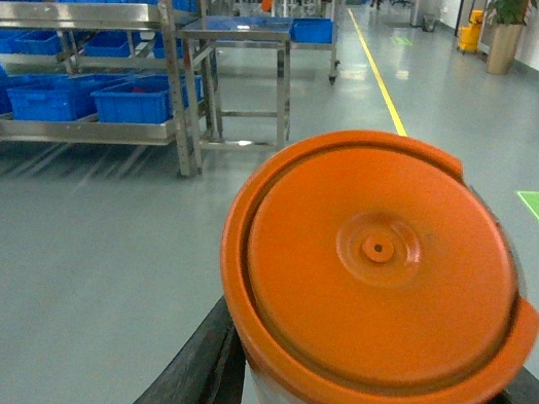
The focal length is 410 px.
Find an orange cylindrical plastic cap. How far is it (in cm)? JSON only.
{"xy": [376, 281], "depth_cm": 6.5}
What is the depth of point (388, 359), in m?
0.062
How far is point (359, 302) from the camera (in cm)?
6.5
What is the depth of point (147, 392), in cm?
6.5
